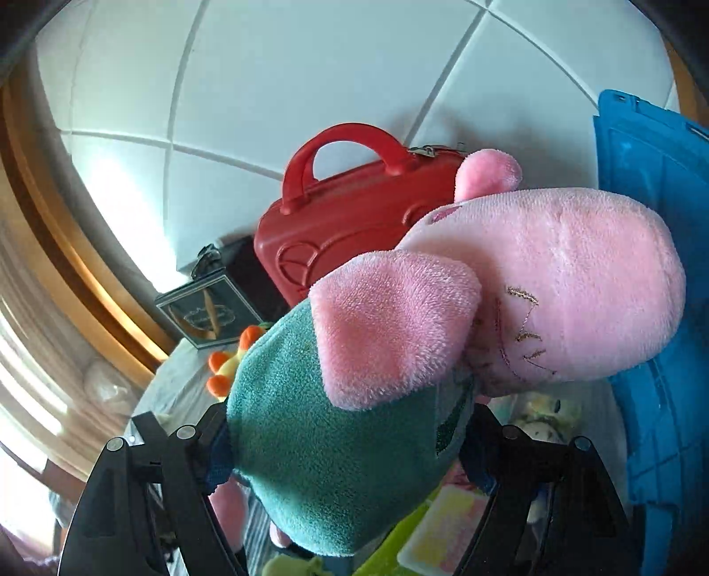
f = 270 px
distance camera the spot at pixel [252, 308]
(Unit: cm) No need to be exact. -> approximately 47 cm
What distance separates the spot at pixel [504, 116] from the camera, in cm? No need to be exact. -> approximately 30 cm
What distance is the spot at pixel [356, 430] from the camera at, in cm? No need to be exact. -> approximately 7 cm
